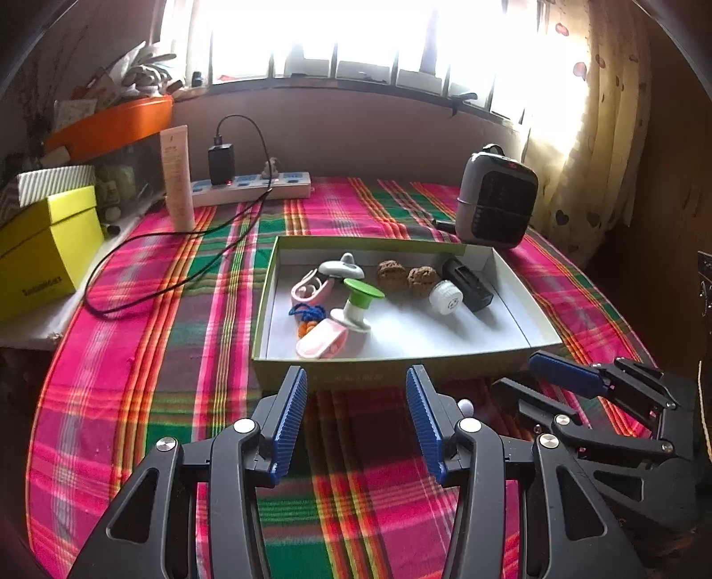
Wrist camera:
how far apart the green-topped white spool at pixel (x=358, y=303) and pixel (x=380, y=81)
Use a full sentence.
A string stretched from the green-topped white spool at pixel (x=358, y=303) to pixel (x=380, y=81) would measure 58.7 centimeters.
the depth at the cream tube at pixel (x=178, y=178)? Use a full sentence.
The range from the camera to the cream tube at pixel (x=178, y=178) is 26.5 centimeters.
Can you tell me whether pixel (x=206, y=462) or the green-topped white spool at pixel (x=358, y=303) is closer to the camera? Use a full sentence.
Pixel (x=206, y=462) and the green-topped white spool at pixel (x=358, y=303) differ in depth, and the closer of them is pixel (x=206, y=462).
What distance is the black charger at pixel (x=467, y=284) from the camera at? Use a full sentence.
The depth of the black charger at pixel (x=467, y=284) is 25.3 centimeters.
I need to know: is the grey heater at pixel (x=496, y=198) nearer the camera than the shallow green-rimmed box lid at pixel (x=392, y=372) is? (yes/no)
no
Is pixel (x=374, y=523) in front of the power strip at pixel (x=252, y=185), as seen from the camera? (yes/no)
yes
